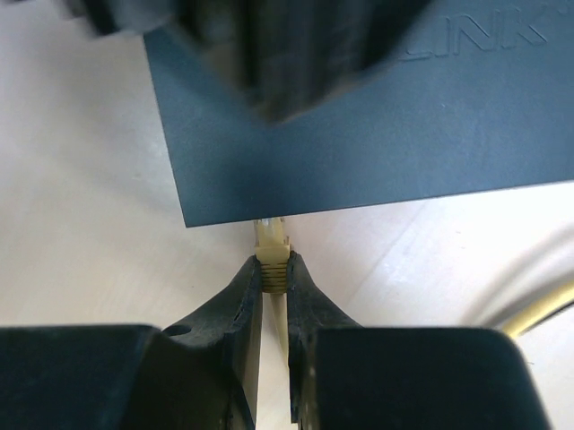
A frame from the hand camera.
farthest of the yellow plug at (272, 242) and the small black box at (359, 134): the yellow plug
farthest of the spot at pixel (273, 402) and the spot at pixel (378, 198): the spot at pixel (273, 402)
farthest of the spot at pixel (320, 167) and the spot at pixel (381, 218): the spot at pixel (381, 218)
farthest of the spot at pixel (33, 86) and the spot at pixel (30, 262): the spot at pixel (30, 262)
